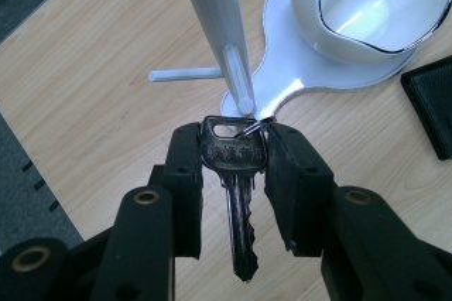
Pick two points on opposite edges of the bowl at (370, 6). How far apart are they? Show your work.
Real span ≈ 12.4 cm
Edges: (295, 12), (447, 12)
Apparent span = 447 - 295 = 152 px
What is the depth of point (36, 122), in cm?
39.8
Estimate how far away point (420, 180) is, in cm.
30.2
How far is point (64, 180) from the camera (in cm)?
37.8
